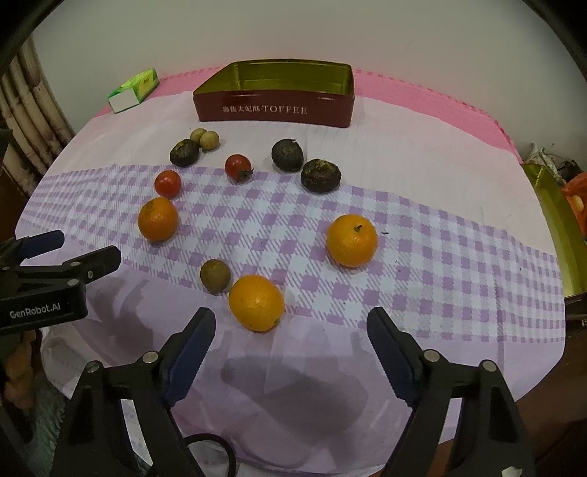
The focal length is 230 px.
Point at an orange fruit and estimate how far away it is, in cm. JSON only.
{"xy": [351, 237], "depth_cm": 16.1}
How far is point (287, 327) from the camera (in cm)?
16.2
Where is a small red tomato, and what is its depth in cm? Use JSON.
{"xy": [168, 182], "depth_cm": 20.6}
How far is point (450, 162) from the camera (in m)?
0.25
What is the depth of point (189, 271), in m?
0.18
